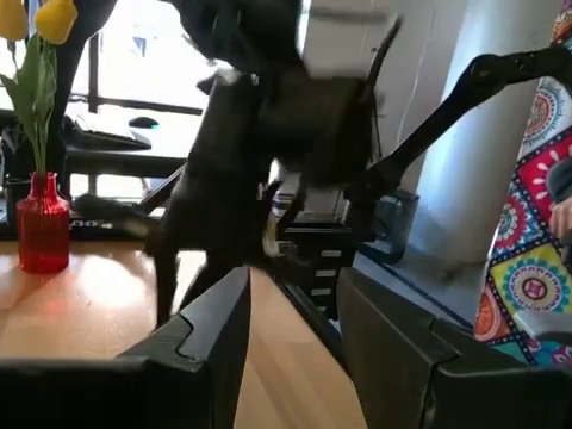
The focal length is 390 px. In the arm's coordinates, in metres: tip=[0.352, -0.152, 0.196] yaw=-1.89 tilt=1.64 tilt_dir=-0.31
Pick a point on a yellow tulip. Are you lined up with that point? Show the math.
Yellow tulip: at (48, 24)
Where the gripper would land if it went straight down: below the picture
Error right in the picture ≈ -0.221 m
Error up in the picture ≈ 0.285 m
Picture right, in the arm's axes = (cos(yaw), sin(yaw)) = (cos(-1.89), sin(-1.89)) = (-0.314, -0.949)
Picture up, in the arm's axes = (-sin(yaw), cos(yaw)) = (0.949, -0.314)
Move = error right × picture right + error up × picture up = -0.221 × (-0.314, -0.949) + 0.285 × (0.949, -0.314) = (0.340, 0.120) m
Target = tip + move = (0.352, -0.152) + (0.340, 0.120) = (0.692, -0.032) m
Distance to move = √(0.340² + 0.120²) = 0.361 m
Lined up (within 0.02 m)? 0.361 ≥ 0.02, so no
